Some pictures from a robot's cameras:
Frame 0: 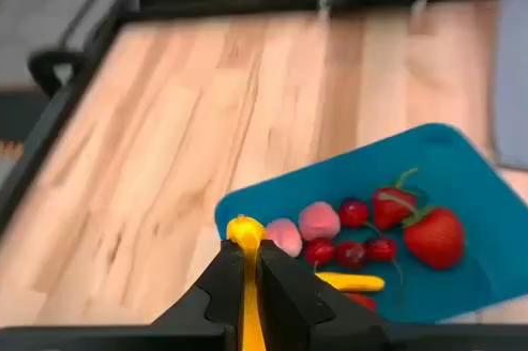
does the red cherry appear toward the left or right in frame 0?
Right.
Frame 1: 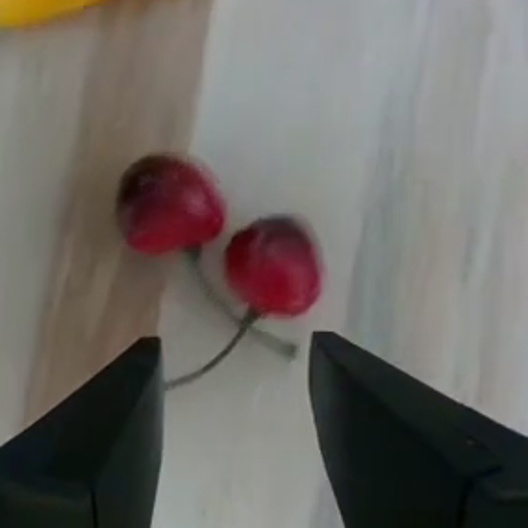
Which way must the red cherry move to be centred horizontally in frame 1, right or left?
Right.
